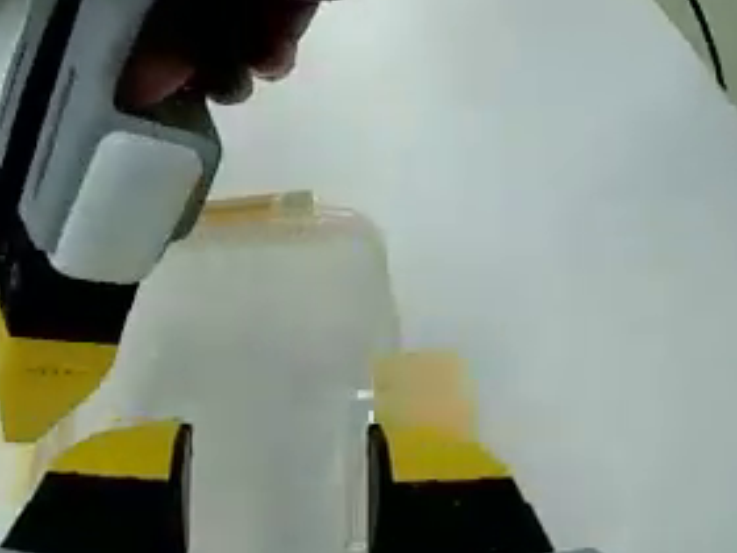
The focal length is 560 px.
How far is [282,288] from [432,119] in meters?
0.120

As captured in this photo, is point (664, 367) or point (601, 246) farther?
point (601, 246)

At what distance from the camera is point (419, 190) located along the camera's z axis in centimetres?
26.5

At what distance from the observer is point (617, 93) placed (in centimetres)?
27.7

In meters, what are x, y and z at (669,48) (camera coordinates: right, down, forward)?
(0.193, -0.128, 0.289)

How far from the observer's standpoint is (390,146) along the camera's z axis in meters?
0.280

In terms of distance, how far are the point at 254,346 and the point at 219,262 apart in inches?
1.92

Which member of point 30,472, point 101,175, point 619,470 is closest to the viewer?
point 101,175

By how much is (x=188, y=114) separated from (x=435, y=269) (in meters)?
0.159

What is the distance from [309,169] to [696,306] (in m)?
0.201

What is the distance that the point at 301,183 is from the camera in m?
0.277

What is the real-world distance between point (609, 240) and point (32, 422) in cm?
23.1

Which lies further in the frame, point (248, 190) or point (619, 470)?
point (248, 190)

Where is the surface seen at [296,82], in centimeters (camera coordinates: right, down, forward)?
(-4.2, -11.4, 31.5)

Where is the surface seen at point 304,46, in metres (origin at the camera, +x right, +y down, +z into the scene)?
(-0.039, -0.145, 0.330)

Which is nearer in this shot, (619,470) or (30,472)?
(619,470)

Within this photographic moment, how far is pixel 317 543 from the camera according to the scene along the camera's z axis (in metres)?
0.194

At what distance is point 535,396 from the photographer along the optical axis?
21.1 cm

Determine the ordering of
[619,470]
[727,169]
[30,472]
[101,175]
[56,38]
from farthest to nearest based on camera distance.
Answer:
[727,169]
[30,472]
[619,470]
[56,38]
[101,175]

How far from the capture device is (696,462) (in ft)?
0.608

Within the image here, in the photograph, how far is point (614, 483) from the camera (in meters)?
0.189

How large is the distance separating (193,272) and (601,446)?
197mm

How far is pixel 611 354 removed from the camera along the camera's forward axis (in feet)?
0.701
